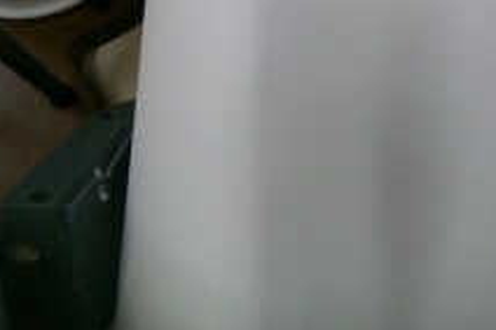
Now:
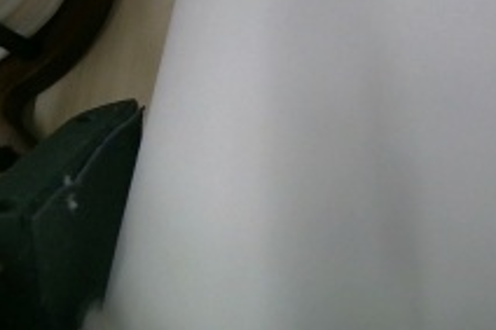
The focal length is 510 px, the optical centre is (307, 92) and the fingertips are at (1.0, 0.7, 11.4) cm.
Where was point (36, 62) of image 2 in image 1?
[104, 13]
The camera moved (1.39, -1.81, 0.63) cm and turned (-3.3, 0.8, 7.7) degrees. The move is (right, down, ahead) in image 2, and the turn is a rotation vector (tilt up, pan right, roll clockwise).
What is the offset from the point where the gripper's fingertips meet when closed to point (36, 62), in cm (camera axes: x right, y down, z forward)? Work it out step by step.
Match in image 1: (104, 13)
Lens distortion: small
Without the rotation = (104, 13) rotated by (3.3, -0.8, -7.7) degrees = (83, 11)
Shift in y = 11 - 62 = -51 px
Pixels from centre = 11 - 92 = -81 px
Depth = (focal length * move down - pixels from centre * move ahead) / shift = (510 * (-1.81) - (-81) * 0.63) / (-51) = (-923.1 - (-51.03)) / (-51) = -872.07 / (-51) = 17.1 cm
Right of the camera = (x - centre x) * depth / focal length = (36 - 307) * 17.1 / 510 = -9.1 cm
Down from the camera = (y - centre y) * depth / focal length = (62 - 92) * 17.1 / 510 = -1.0 cm
From the fingertips = (right, down, depth) - fingertips = (-9.1, -1.0, 17.1) - (1.0, 0.7, 11.4) = (-10.1, -1.7, 5.7) cm
Is that point where the fingertips would close? no
